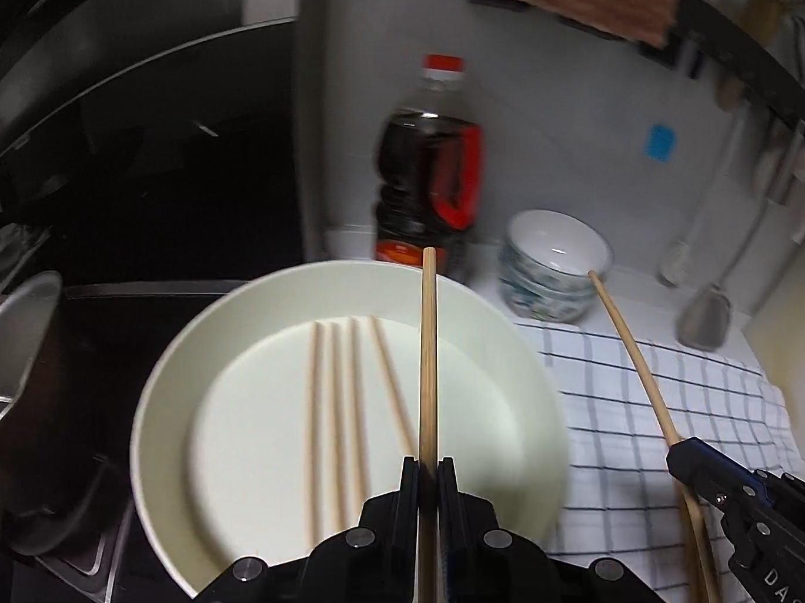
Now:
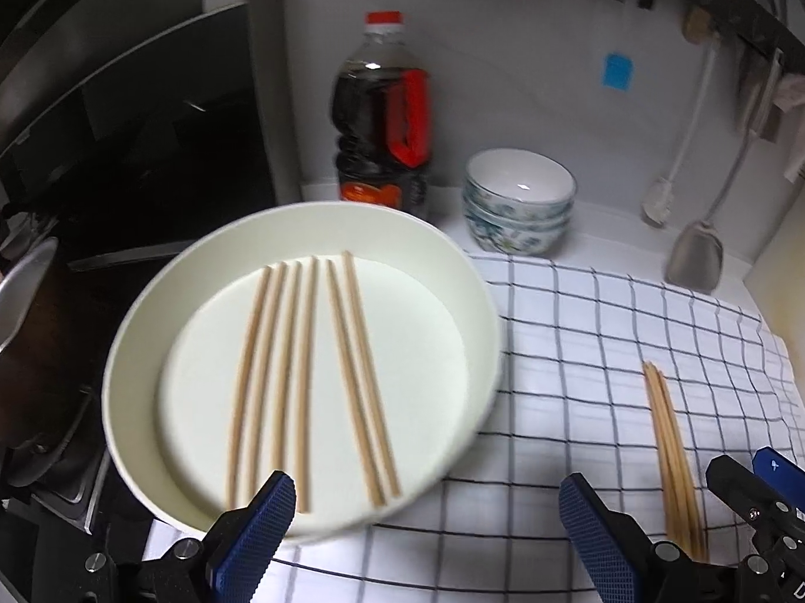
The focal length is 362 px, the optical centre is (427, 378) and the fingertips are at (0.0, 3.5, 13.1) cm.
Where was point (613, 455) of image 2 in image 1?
[644, 518]
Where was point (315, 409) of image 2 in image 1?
[372, 479]
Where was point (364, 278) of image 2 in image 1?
[410, 345]
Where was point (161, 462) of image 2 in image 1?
[194, 535]
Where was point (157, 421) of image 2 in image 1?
[188, 487]
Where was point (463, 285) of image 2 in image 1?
[515, 359]
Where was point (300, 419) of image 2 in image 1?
[359, 490]
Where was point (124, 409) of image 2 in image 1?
[154, 471]
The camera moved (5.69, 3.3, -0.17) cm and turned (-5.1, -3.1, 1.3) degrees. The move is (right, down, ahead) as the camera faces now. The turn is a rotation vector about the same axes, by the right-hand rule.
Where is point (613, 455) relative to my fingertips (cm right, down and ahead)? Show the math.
Match in image 1: (644, 518)
Lens distortion: too large to triangulate
Depth ≈ 26.5 cm
Right of the camera ≈ 15.3 cm
Down from the camera ≈ 6.3 cm
Offset = (right, down, depth) − fingertips = (15.3, 6.3, 26.5) − (0.0, 3.5, 13.1) = (15.3, 2.8, 13.4) cm
Between the fingers? no
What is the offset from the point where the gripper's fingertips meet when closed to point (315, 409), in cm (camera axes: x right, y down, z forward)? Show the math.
Match in image 1: (372, 479)
Lens distortion: small
With the camera's turn undone = (372, 479) rotated by (5.1, 3.1, -1.3) degrees = (395, 445)
Disparity in x = 395 − 315 = 80 px
Pixels from centre = 395 − 427 = -32 px
Depth = (focal length × move right − pixels from centre × move ahead) ÷ disparity = (362 × 5.69 − (-32) × (-0.17)) ÷ 80 = (2059.78 − 5.44) ÷ 80 = 2054.34 ÷ 80 = 25.7 cm
Right of the camera ≈ -8.2 cm
Down from the camera ≈ 2.3 cm
Offset = (right, down, depth) − fingertips = (-8.2, 2.3, 25.7) − (0.0, 3.5, 13.1) = (-8.2, -1.2, 12.6) cm
Between the fingers? no
